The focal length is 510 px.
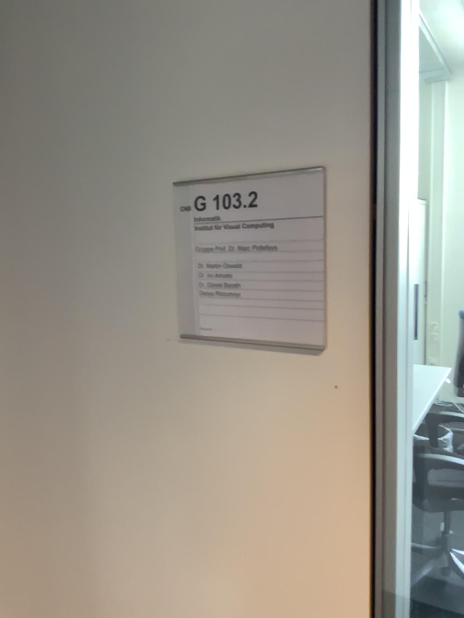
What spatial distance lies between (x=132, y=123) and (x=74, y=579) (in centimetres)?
79

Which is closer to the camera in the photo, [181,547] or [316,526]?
[316,526]

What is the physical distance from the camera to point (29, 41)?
2.64 ft

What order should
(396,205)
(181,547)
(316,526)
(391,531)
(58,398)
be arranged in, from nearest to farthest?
(396,205) < (391,531) < (316,526) < (181,547) < (58,398)

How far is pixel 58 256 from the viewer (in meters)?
0.83

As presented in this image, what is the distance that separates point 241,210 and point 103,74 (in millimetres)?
299

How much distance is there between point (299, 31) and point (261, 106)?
9 centimetres

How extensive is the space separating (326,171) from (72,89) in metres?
0.43

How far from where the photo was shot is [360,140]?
57 centimetres

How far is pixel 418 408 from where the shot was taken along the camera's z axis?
2.04 meters

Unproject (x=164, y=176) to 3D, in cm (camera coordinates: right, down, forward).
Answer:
(-9, -17, 70)

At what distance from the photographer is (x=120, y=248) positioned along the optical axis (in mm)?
761

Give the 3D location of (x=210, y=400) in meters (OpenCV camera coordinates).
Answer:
(-0.03, 0.14, 0.71)

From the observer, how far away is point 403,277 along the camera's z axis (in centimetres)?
59

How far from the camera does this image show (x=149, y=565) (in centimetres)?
81

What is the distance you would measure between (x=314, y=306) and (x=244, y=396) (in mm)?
163

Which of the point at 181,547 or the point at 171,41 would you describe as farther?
the point at 181,547

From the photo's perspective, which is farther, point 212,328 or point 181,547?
point 181,547

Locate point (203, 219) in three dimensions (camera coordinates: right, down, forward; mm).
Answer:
(-37, -110, 680)

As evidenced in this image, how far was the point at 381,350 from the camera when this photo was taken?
59 centimetres

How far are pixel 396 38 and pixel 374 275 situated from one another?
270 millimetres

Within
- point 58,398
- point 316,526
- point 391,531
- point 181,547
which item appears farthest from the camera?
point 58,398

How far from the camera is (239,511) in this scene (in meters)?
0.71
